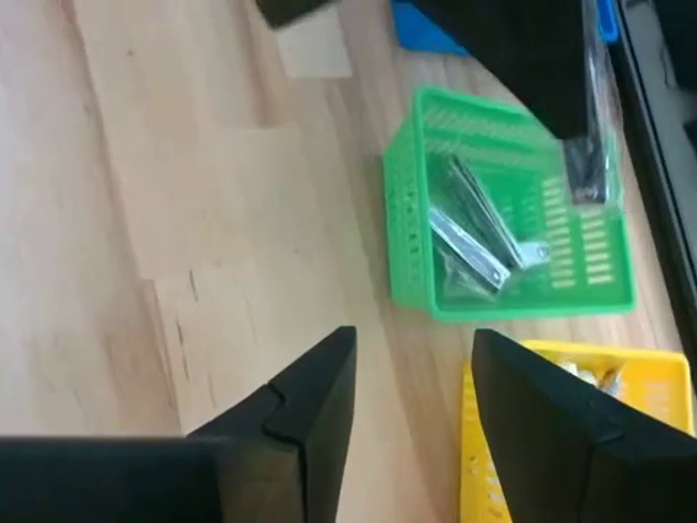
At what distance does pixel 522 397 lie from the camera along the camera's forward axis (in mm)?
75

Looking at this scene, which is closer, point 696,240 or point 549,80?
point 549,80

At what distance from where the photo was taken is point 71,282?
0.659ft

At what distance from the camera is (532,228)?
0.31 metres

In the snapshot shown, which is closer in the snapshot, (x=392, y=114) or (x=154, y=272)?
(x=154, y=272)

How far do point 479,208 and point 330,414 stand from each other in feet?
0.73

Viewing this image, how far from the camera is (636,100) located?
0.37 metres

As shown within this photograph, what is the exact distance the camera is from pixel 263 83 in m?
0.25

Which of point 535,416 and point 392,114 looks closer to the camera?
point 535,416

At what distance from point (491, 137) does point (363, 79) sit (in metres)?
0.08

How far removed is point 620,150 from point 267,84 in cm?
30.2

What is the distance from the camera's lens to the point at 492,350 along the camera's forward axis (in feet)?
0.29

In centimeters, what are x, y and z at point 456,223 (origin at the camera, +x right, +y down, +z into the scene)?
(6.5, -2.3, 28.0)

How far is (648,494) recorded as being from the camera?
4.6cm

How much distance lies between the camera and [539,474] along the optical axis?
0.229 feet

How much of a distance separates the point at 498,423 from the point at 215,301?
165mm

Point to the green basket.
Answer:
(508,204)

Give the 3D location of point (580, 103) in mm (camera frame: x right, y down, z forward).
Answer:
(75, -51, 146)
